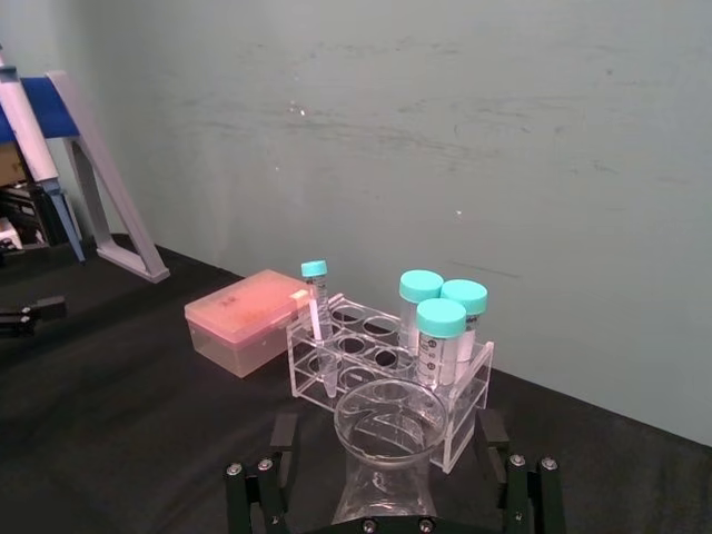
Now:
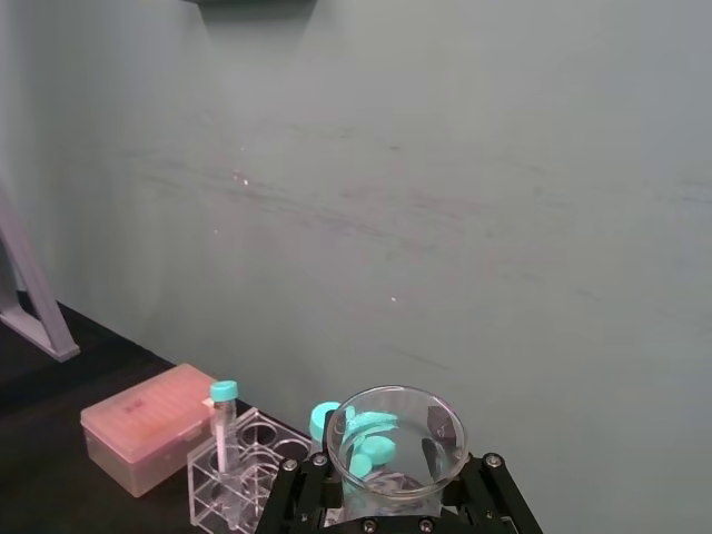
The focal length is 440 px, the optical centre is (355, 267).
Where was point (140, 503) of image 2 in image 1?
[245, 383]
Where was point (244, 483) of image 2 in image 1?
[340, 353]
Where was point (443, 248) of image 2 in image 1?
[508, 152]
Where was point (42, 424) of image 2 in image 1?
[149, 328]
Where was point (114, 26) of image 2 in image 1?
out of view
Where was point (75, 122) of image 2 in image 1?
[133, 79]
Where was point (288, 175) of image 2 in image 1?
[344, 98]
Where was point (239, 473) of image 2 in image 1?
[335, 344]
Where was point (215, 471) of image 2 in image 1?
[314, 340]
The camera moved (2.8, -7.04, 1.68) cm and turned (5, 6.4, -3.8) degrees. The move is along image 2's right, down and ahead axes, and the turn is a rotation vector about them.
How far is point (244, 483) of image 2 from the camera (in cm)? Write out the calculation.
Match in image 1: (340, 353)
Lens distortion: small
Corrected for the turn = (340, 353) rotated by (-5, -6.4, 3.8) degrees = (282, 392)
Disparity in y = 392 - 483 = -91 px
Pixels from centre = 392 - 267 = 125 px
Depth = (focal length · move down - pixels from centre · move ahead) / disparity = (440 · (-7.04) - 125 · 1.68) / (-91) = (-3097.6 - 210) / (-91) = -3307.6 / (-91) = 36.3 cm
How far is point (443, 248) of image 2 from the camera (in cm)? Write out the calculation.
Match in image 1: (508, 152)
Lens distortion: small
Corrected for the turn = (508, 152) rotated by (-5, -6.4, 3.8) degrees = (458, 203)
Disparity in y = 203 - 248 = -45 px
Pixels from centre = 203 - 267 = -64 px
Depth = (focal length · move down - pixels from centre · move ahead) / disparity = (440 · (-7.04) - (-64) · 1.68) / (-45) = (-3097.6 - (-107.52)) / (-45) = -2990.08 / (-45) = 66.4 cm
